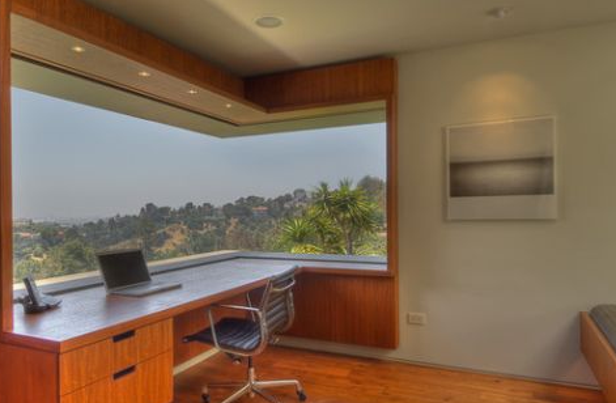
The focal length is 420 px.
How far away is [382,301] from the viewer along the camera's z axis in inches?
136

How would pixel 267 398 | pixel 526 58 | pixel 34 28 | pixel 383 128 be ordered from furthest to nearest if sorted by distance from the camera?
pixel 383 128
pixel 526 58
pixel 267 398
pixel 34 28

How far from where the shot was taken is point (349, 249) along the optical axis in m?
4.09

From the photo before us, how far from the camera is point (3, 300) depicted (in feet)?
5.82

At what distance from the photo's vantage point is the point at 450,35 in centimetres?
315

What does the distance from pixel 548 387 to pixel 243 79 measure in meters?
3.45

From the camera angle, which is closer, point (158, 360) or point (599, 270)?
point (158, 360)

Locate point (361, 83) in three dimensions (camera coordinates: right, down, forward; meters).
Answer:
(0.43, -0.96, 3.49)

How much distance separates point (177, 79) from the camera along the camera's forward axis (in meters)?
2.80

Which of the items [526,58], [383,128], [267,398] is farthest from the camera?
[383,128]

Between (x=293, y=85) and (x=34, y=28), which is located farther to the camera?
(x=293, y=85)

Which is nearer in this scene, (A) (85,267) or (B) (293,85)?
(A) (85,267)

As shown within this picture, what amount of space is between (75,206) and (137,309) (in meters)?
1.15

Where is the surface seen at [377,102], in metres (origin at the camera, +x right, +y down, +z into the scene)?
(0.56, -0.81, 3.53)

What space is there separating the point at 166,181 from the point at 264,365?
1815mm

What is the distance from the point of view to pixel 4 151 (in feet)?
5.84

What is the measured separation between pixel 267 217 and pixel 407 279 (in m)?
1.67

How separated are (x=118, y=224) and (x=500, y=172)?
2.92 m

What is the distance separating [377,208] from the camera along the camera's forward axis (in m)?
3.89

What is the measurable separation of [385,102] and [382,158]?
556 millimetres

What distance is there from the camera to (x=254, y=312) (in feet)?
8.28

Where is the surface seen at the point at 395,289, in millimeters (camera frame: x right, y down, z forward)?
(707, 719, 3460)

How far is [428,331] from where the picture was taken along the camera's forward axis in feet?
11.3
